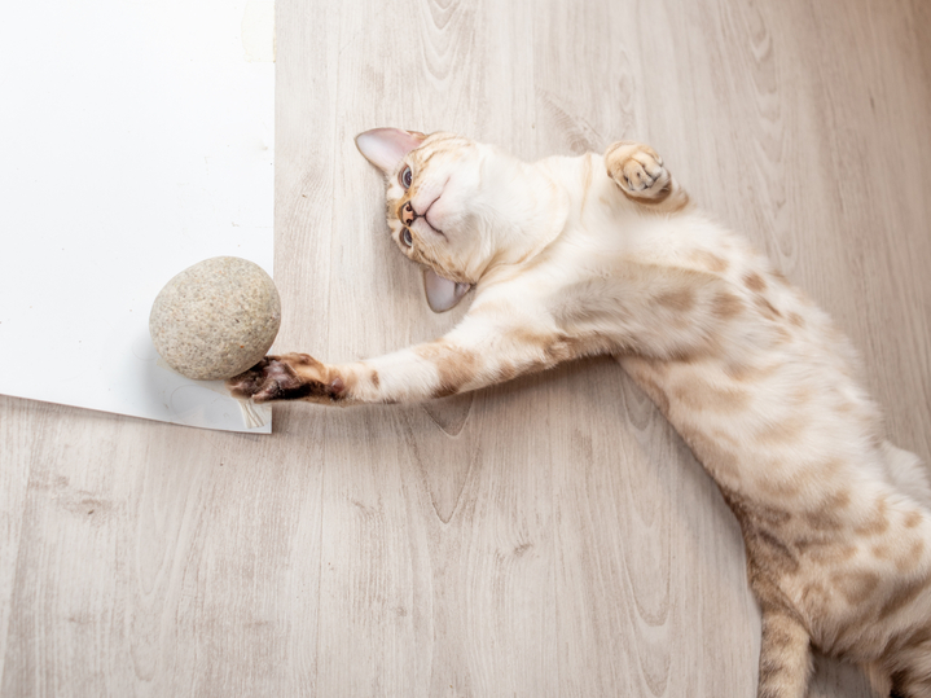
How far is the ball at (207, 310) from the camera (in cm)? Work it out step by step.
Endpoints: (149, 318), (281, 318)
Physical size: about 7.3 cm
Apparent size = 281 - 149 = 132 px
Focal length: about 1080 px
Depth = focal length * physical size / apparent size = 1080 * 7.3 / 132 = 59.7 cm
